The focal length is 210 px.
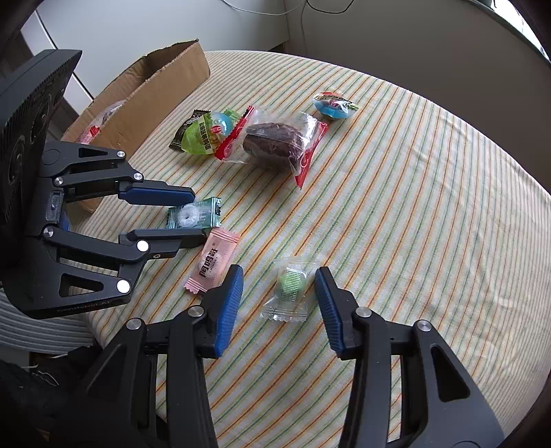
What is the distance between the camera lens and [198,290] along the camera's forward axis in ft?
0.42

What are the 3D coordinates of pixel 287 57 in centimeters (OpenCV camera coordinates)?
(1.5, -22.8, 23.9)

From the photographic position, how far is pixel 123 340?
0.168 ft

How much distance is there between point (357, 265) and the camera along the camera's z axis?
0.402 ft

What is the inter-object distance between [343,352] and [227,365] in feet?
0.27

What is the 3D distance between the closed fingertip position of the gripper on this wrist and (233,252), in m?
0.03

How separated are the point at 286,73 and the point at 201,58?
0.12 metres

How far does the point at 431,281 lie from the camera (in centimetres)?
10.8

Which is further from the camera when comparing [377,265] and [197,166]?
[197,166]

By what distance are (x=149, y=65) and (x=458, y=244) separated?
0.50 m

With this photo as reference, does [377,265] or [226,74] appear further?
[226,74]

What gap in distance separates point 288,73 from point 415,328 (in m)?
0.27

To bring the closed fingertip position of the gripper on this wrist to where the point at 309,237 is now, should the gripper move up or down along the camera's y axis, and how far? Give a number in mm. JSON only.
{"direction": "up", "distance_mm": 24}

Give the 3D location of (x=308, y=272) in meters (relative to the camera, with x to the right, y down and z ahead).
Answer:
(0.019, 0.033, 0.123)

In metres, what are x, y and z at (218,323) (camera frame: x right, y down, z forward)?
(-0.022, 0.040, 0.071)

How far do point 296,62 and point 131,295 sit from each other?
0.30 metres

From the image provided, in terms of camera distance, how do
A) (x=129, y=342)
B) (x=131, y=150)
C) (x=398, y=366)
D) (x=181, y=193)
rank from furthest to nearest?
(x=131, y=150) > (x=181, y=193) > (x=398, y=366) > (x=129, y=342)

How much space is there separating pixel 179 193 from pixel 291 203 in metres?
0.08

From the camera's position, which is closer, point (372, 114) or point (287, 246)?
point (287, 246)

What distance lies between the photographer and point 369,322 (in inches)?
2.64

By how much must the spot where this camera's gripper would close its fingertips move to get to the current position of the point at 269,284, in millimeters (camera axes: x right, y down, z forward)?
(-6, 4, -4)

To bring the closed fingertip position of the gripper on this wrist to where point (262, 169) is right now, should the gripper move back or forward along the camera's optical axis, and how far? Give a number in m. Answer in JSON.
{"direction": "forward", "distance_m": 0.033}

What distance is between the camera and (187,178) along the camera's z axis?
0.561 ft

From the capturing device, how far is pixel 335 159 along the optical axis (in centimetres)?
15.6

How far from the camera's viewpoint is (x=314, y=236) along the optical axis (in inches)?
5.31

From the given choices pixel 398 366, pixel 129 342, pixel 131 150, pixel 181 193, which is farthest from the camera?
pixel 131 150

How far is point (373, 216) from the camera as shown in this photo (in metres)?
0.13
